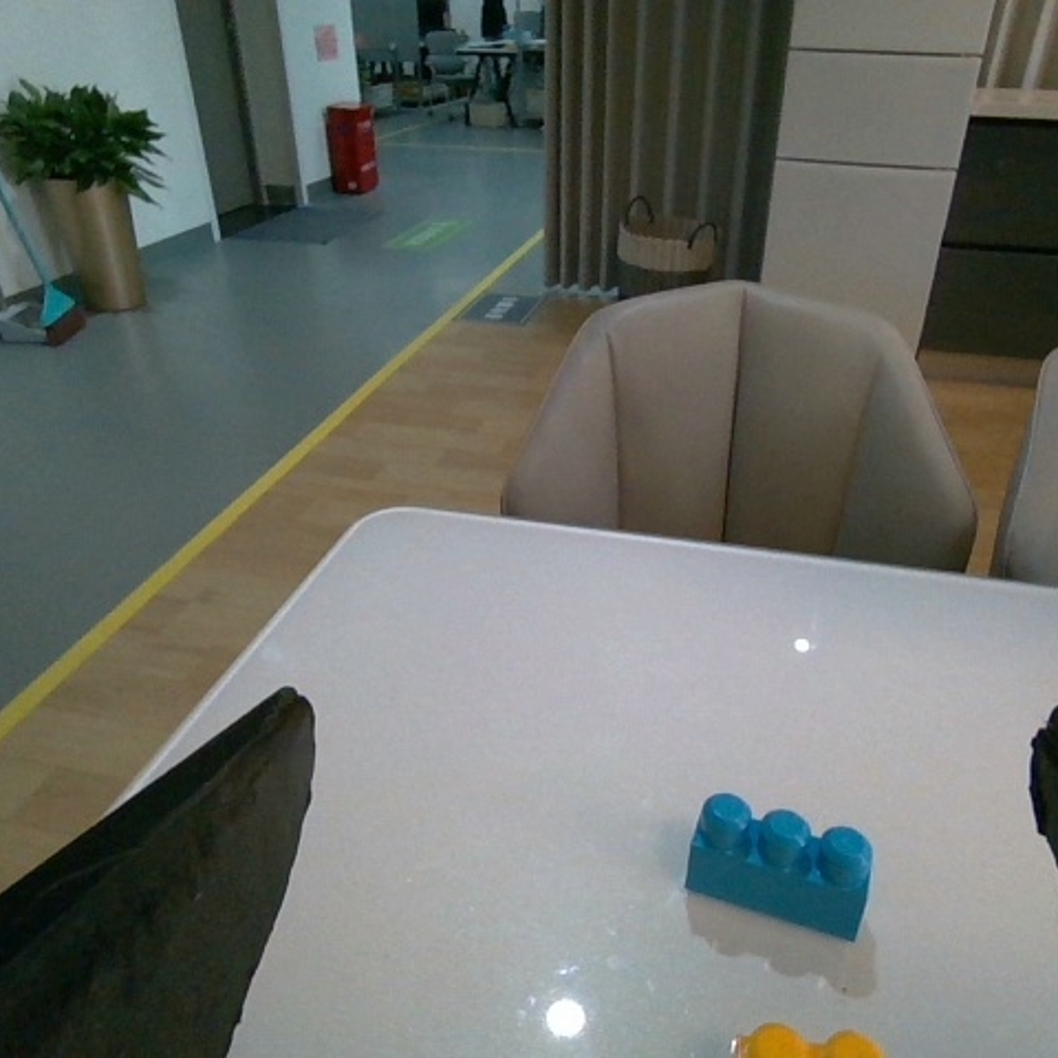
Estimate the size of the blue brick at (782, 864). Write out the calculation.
True size ≈ 9.0 cm
Edge pixels: (692, 839), (866, 888)
Size in pixels = sqrt((866 - 692)^2 + (888 - 839)^2) = 181 px
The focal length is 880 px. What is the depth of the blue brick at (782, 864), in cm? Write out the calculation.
Distance = focal length * true size / size in pixels = 880 * 9.0 / 181 = 43.8 cm
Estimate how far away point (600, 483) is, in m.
0.876
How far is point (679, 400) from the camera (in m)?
0.850
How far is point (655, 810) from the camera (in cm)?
54.2
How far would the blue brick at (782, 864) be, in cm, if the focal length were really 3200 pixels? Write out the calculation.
Distance = focal length * true size / size in pixels = 3200 * 9.0 / 181 = 159.1 cm
